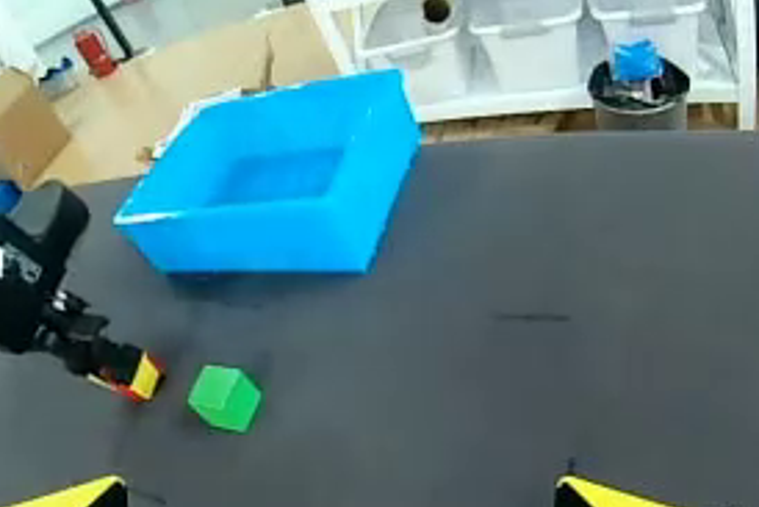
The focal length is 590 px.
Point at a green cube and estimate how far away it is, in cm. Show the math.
Location: (222, 397)
Opposite edges: (195, 383), (257, 414)
Size in pixels = √((257 − 195)² + (414 − 383)²) = 69 px
True size ≈ 4.4 cm
Depth = focal length × true size / size in pixels = 590 × 4.4 / 69 = 37.6 cm
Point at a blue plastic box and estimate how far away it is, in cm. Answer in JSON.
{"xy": [278, 184], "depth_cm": 53.6}
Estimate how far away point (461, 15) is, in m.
1.45
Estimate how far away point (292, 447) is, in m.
0.34
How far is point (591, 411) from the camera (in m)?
0.28
